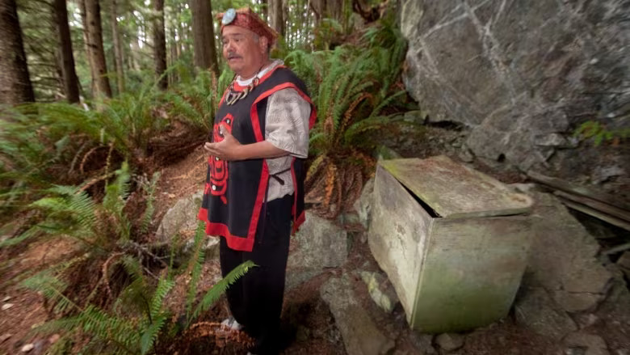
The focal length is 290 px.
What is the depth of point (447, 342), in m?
1.719
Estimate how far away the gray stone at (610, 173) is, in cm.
191.5
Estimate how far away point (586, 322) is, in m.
1.625
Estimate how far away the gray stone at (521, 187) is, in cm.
221.7
